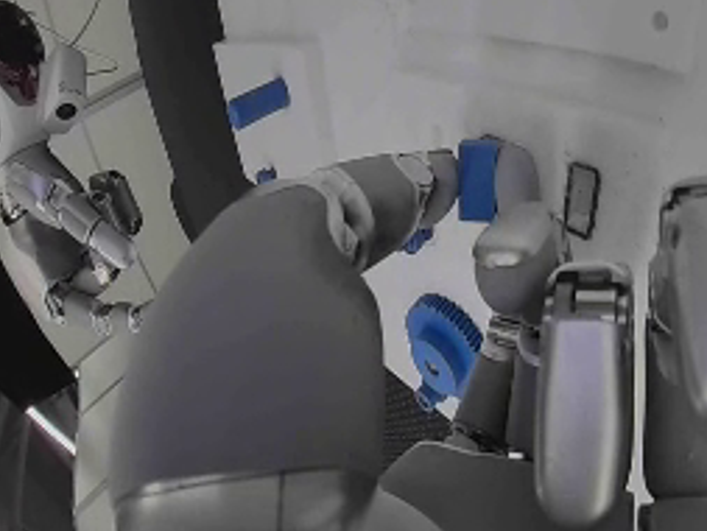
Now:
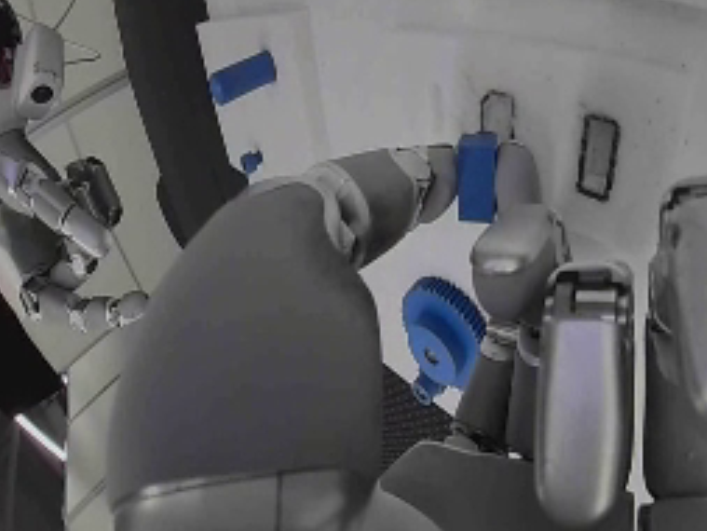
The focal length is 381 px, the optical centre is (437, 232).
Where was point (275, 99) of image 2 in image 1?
[289, 124]
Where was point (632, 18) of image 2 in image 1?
[615, 75]
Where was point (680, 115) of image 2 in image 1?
[657, 166]
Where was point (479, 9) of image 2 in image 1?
[476, 59]
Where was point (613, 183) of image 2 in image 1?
[595, 224]
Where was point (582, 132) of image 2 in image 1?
[567, 176]
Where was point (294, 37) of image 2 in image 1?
[307, 68]
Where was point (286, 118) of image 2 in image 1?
[299, 142]
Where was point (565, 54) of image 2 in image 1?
[553, 106]
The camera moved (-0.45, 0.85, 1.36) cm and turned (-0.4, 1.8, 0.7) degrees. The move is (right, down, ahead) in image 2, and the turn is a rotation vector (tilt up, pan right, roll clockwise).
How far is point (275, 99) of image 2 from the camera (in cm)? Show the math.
In image 1: (289, 124)
Lens distortion: too large to triangulate
Estimated depth ≈ 21.4 cm
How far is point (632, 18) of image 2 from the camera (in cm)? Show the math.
In image 1: (615, 75)
Lens distortion: too large to triangulate
Estimated depth ≈ 9.2 cm
